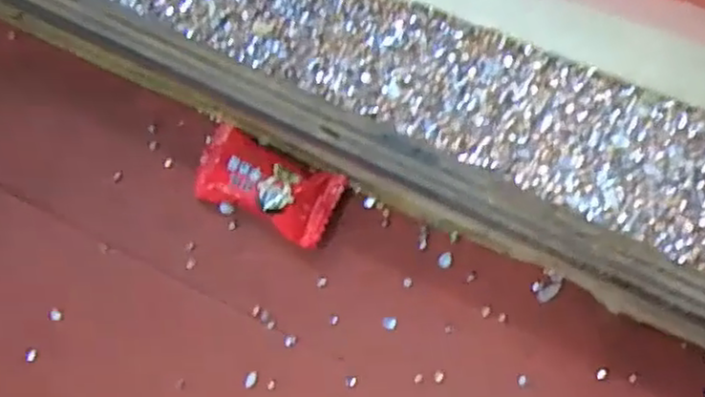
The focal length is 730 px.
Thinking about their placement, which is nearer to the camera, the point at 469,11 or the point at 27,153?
the point at 469,11

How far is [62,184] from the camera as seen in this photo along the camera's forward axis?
252 mm

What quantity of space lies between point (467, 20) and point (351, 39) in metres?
0.04

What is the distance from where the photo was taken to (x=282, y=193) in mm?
233

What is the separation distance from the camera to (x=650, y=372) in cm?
22.9

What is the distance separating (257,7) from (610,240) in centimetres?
13.1

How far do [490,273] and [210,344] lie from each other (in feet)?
0.32

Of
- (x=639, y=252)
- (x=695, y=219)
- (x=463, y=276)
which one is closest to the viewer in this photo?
(x=639, y=252)

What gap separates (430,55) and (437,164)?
0.151 feet

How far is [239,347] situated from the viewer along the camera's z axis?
0.24 meters

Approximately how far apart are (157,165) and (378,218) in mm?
80

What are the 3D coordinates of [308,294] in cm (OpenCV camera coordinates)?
(-1.5, 3.2, 24.4)

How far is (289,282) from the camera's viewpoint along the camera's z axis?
9.66 inches

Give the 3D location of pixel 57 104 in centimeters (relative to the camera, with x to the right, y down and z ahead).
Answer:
(-10.6, -3.4, 26.1)

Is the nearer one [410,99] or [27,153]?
[410,99]

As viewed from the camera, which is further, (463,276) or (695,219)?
(463,276)

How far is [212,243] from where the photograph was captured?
0.25m

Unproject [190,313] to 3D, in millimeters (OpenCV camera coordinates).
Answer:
(-55, 39, 244)

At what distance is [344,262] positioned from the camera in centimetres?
24.3

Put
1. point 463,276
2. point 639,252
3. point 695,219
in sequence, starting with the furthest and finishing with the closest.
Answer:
point 463,276, point 695,219, point 639,252

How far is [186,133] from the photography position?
25.5cm

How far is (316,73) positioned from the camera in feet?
0.75

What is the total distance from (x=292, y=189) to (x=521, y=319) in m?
0.09
